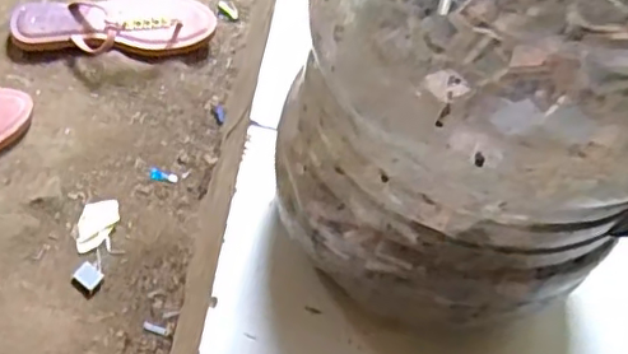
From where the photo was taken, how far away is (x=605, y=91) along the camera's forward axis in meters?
0.457

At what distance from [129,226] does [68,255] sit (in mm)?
66

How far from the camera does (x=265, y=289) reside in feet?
1.929

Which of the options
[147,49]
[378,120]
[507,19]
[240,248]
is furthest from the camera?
[147,49]

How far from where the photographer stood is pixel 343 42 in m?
0.402

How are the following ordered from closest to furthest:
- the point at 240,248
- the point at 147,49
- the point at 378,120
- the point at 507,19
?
the point at 378,120
the point at 507,19
the point at 240,248
the point at 147,49

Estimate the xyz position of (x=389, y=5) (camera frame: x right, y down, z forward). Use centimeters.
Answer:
(3.4, -8.4, 37.5)

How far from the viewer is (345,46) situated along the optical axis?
40.1 cm

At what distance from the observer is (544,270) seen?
1.618ft

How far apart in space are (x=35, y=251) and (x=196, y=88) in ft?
0.838

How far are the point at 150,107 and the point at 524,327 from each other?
41.4 cm

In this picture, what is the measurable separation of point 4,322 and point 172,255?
16.8 centimetres

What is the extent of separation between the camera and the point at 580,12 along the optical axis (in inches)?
19.19

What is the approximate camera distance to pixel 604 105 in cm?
45.3

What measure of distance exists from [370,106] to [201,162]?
385 millimetres

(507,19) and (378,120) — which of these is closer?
(378,120)

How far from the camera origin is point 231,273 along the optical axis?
1.930 ft

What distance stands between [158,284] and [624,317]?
381 millimetres

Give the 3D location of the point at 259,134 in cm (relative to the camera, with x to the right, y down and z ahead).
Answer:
(-5.2, -3.9, 67.1)

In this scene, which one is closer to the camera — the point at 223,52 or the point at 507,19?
the point at 507,19

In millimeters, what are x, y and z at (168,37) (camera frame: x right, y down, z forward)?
(-159, -153, 789)

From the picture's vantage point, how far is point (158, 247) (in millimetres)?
697
